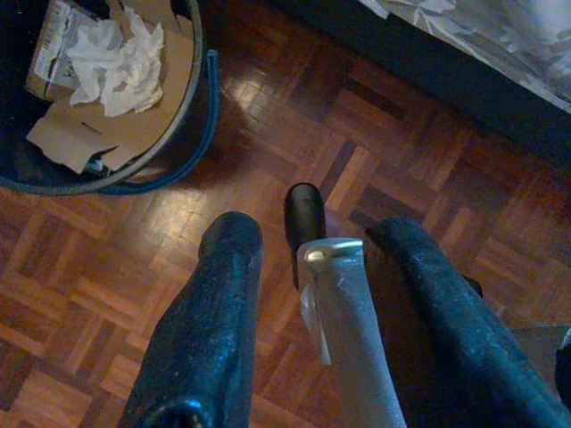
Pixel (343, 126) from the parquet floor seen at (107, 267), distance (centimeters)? around 49.3 centimetres
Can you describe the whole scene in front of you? I'm looking down at a brown wooden floor laid in a parquet pattern, with dark gripper fingers and a pale metallic-looking piece in the foreground. At the upper left is a dark round container holding cardboard and crumpled white tissue. Along the upper right is a dark edge with pale, rumpled material above it.
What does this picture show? It shows a view down past dark gripper fingers to a parquet floor, with an open container of cardboard and tissue in one corner.
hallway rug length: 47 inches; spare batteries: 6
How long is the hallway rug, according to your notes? The hallway rug is 47 inches long.
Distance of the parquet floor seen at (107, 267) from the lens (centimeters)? around 64.7 centimetres
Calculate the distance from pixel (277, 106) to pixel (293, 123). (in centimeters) around 4.1 centimetres
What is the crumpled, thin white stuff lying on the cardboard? Crumpled tissue
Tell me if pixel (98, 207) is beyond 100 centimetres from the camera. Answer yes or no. no
